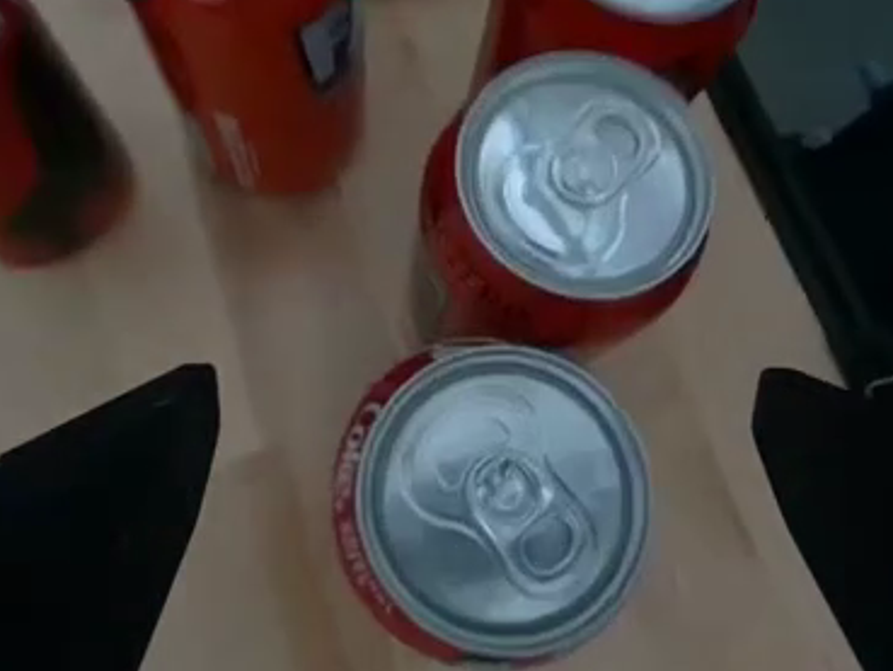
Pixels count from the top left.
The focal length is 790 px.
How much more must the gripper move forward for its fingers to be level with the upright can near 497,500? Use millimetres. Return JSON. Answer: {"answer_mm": 23}
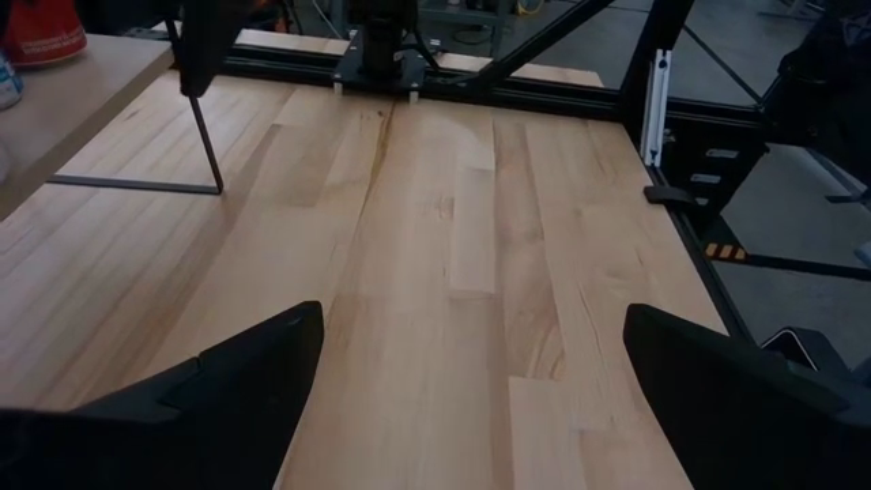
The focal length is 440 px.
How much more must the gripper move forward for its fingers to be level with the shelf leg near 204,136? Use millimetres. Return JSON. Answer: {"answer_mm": 312}
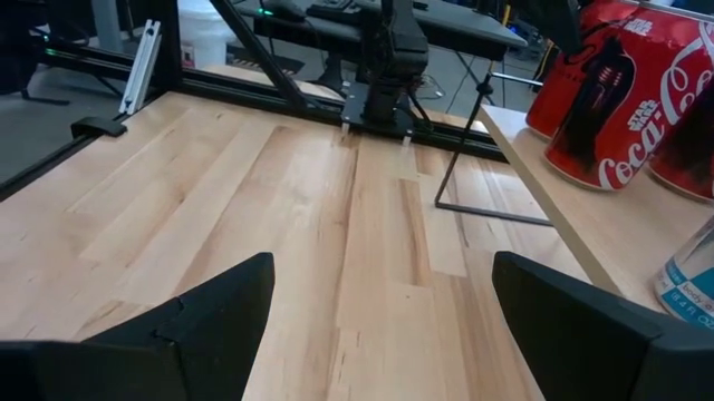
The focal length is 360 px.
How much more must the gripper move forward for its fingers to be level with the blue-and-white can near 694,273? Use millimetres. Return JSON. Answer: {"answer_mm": 52}
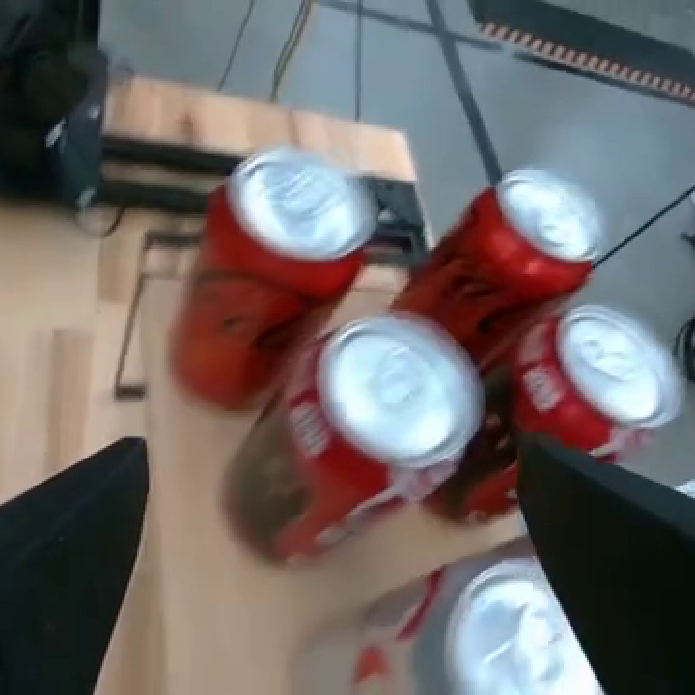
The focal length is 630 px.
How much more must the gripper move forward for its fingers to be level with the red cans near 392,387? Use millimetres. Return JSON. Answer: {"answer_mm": 88}
